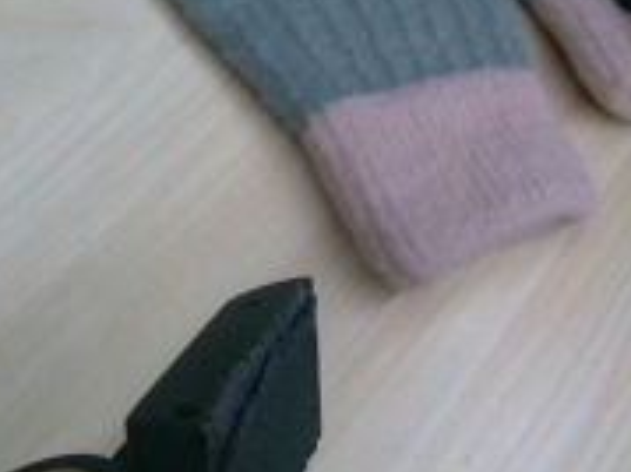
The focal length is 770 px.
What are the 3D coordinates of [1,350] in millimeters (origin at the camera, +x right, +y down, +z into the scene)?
(-64, 24, 175)

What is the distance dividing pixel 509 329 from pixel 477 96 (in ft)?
0.223

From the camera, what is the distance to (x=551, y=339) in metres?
0.215

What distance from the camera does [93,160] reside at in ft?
0.647

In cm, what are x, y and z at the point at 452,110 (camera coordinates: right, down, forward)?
(3.9, -3.5, 21.5)

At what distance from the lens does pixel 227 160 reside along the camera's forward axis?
0.679ft

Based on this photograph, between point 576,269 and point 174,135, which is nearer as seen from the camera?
point 174,135

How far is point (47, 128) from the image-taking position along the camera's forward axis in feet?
0.646

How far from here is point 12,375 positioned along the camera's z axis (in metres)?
0.174

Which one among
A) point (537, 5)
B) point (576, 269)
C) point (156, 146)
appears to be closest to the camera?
point (156, 146)

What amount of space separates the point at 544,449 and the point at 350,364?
0.060 meters

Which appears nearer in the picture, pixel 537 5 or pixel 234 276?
pixel 234 276

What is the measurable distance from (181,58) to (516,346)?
119 millimetres

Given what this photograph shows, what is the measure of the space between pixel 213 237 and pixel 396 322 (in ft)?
0.167

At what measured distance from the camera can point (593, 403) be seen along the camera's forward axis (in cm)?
21.1

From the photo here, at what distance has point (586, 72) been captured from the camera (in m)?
0.244

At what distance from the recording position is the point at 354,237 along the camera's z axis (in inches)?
7.83

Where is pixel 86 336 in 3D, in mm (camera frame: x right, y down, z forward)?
(-49, 22, 181)

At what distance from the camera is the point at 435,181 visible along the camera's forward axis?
0.202m

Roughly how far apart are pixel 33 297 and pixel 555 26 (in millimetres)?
176

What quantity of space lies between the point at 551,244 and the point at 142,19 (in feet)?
0.426

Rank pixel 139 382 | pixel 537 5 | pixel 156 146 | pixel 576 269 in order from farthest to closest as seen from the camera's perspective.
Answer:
pixel 537 5, pixel 576 269, pixel 156 146, pixel 139 382

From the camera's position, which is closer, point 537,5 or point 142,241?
point 142,241
